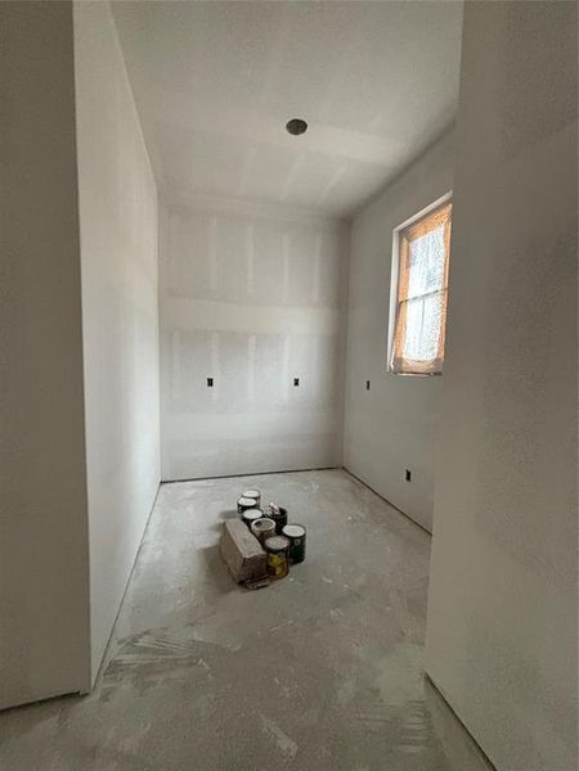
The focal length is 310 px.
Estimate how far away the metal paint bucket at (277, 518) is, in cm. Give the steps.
Opposite edges: (277, 505), (277, 534)
True size: about 21.6 cm
Size in pixels = 534 - 505 = 29 px
Distance from the camera = focal length * true size / size in pixels = 310 * 21.6 / 29 = 230.9 cm
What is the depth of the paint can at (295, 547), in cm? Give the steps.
Opposite edges: (288, 523), (299, 564)
True size: about 27.8 cm
Size in pixels = sqrt((299 - 288)^2 + (564 - 523)^2) = 42 px
Distance from the camera = focal length * true size / size in pixels = 310 * 27.8 / 42 = 205.2 cm
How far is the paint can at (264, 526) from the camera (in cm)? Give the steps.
Opposite edges: (255, 518), (270, 537)
True size: about 16.5 cm
Size in pixels = sqrt((270 - 255)^2 + (537 - 518)^2) = 24 px
Distance from the camera = focal length * true size / size in pixels = 310 * 16.5 / 24 = 213.1 cm
